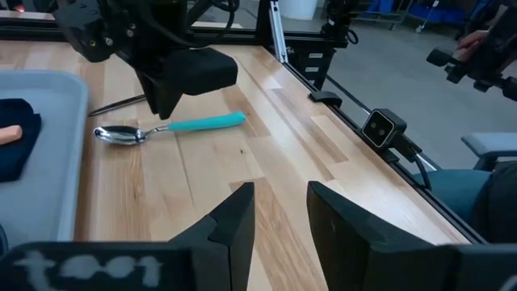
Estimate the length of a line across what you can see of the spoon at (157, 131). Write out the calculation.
Real size ~ 18.7 cm
Opposite edges: (97, 138), (243, 121)
Size in the image = sqrt((243 - 97)**2 + (138 - 121)**2) = 147 px
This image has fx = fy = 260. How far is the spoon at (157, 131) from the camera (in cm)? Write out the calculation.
Depth = focal length * real size / size in the image = 260 * 18.7 / 147 = 33.1 cm
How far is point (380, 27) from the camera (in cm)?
513.6
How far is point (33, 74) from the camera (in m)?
0.366
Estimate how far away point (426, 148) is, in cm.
207.5
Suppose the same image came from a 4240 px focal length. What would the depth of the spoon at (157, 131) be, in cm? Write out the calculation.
Depth = focal length * real size / size in the image = 4240 * 18.7 / 147 = 539.4 cm
